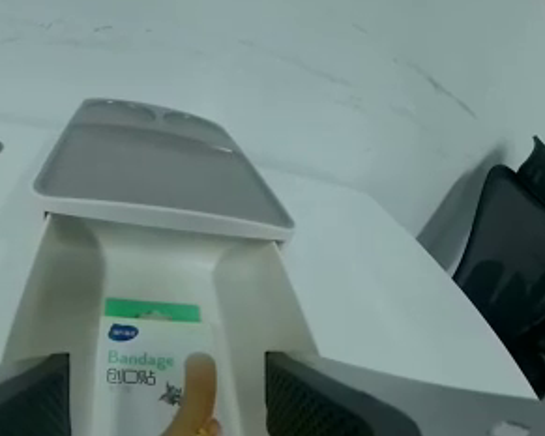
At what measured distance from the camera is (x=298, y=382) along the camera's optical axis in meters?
0.076

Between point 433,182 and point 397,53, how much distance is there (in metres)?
0.440

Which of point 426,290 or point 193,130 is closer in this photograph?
point 193,130

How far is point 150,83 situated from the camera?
40.8cm

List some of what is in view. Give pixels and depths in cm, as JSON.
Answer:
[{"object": "cream open box", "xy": [42, 307], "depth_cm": 12.1}]

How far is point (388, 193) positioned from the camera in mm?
815

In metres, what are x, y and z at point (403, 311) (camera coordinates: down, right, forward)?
(0.122, 0.181, 0.384)

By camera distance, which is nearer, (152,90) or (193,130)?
(193,130)

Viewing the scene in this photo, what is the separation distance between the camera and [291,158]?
0.612 metres

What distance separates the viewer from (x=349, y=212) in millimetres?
574

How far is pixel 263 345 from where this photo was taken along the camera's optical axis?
0.195 metres

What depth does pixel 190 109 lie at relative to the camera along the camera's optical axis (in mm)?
464

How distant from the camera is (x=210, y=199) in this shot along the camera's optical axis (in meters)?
0.210

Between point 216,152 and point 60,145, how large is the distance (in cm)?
16.2

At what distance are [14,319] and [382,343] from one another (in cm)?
34.5

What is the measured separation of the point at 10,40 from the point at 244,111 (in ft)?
1.371

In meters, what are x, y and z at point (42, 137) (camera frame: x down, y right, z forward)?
(-0.132, -0.343, 0.327)
